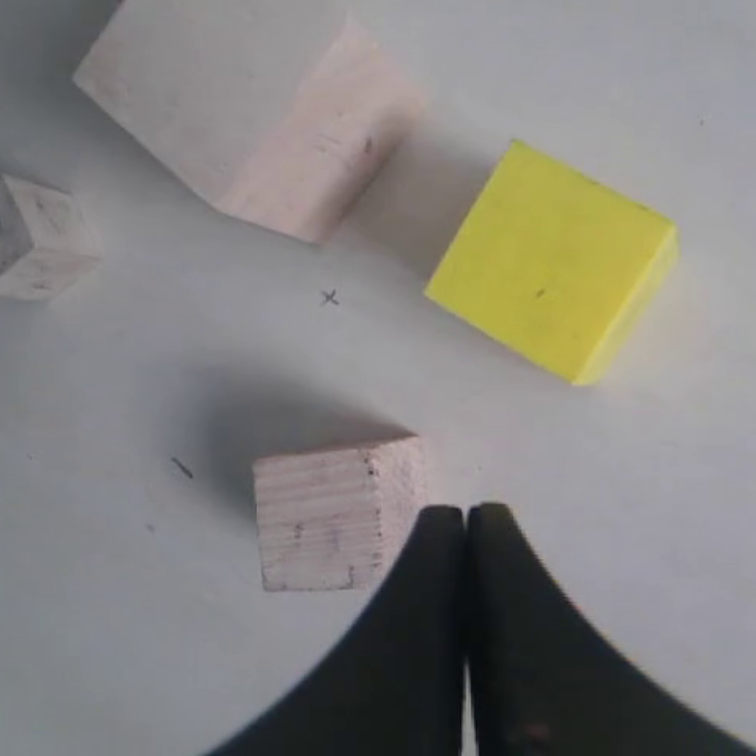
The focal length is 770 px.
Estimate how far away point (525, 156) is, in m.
0.255
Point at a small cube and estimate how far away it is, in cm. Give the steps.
Location: (337, 511)
Edges: (335, 449), (351, 588)
Apparent size = sqrt((351 - 335)**2 + (588 - 449)**2) = 140 px
Physical size ~ 5.0 cm
Distance from the camera = focal length * physical size / apparent size = 770 * 5.0 / 140 = 27.5 cm
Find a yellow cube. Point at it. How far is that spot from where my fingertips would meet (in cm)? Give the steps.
Where the fingertips would meet: at (467, 566), depth ~ 12.0 cm
Yellow cube: at (555, 263), depth ~ 25.0 cm
Forward = object depth - fingertip depth = 25.0 - 12.0 = 13.0 cm
Right of the fingertips ~ 3.0 cm
Down from the fingertips ~ -6.1 cm
Total distance = sqrt(forward**2 + right**2 + down**2) = sqrt(13.0**2 + 3.0**2 + (-6.1)**2) = 14.7 cm
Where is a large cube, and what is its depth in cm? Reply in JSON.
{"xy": [274, 106], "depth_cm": 25.9}
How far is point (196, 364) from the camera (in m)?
0.360
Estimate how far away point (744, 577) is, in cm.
28.4
